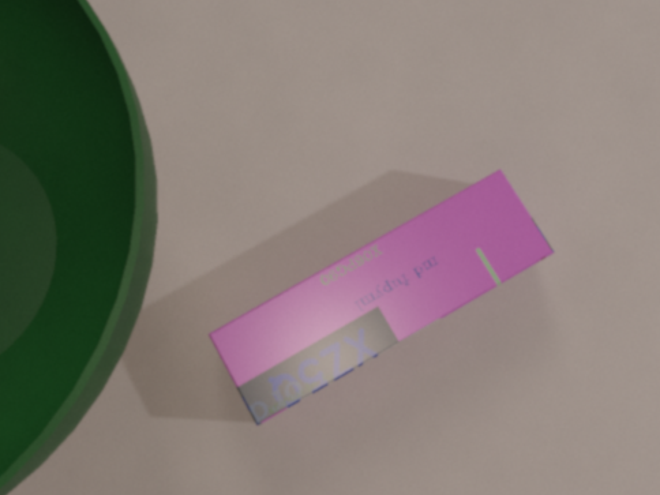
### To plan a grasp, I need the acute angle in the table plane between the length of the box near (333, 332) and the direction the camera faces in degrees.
56 degrees

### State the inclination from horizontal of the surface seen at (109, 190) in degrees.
42 degrees

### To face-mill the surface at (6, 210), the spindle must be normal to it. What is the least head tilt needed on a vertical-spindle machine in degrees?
0 degrees

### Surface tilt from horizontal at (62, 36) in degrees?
65 degrees

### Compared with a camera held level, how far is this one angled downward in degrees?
80 degrees

